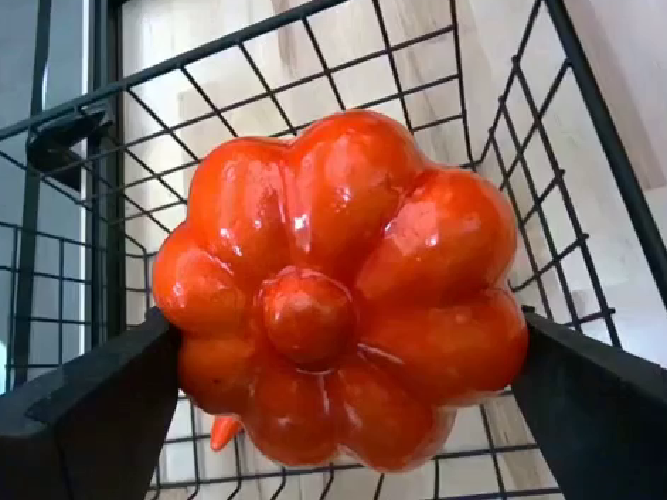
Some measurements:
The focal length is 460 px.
[request] vertical gripper-frame offset to the lobed red tomato at (341, 281) in centimetres? No need to be exact. Digits only. Positive means down.
[reply] -2
[request] Distance of the lobed red tomato at (341, 281) from the lens in centimetres? No need to be exact. Digits only.
[reply] 9
